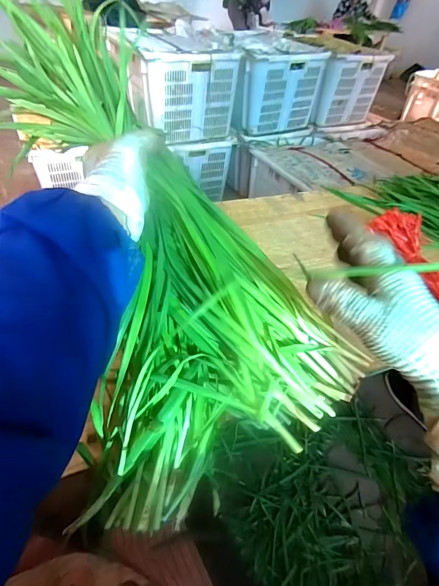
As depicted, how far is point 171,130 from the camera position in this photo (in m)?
1.58

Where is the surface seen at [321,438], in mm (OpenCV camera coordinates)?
(306, 438, 1024)

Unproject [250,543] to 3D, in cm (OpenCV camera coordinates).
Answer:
(7.1, 58.0, 78.8)

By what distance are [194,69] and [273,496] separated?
5.204 feet

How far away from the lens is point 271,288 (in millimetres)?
329

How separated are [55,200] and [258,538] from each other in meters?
0.88

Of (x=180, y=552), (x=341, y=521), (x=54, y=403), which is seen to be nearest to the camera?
(x=54, y=403)

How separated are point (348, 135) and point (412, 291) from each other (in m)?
2.22

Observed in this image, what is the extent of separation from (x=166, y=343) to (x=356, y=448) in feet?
3.03

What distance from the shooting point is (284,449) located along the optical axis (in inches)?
38.17

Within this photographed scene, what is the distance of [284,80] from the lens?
5.539ft

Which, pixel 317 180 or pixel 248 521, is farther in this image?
pixel 317 180

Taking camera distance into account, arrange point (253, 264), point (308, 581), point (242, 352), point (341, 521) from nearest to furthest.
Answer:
point (242, 352) < point (253, 264) < point (308, 581) < point (341, 521)

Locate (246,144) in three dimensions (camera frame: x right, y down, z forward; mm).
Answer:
(142, -780, 1782)

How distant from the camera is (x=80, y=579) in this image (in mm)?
404

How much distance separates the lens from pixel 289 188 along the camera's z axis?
1.55 m

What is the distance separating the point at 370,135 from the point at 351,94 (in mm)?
260

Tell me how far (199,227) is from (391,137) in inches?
84.53

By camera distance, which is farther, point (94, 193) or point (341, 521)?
point (341, 521)

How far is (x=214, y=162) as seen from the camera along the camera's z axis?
1764 millimetres

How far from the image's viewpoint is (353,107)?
2064 millimetres

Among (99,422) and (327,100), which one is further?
(327,100)

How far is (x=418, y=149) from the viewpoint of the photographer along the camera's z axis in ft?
6.31
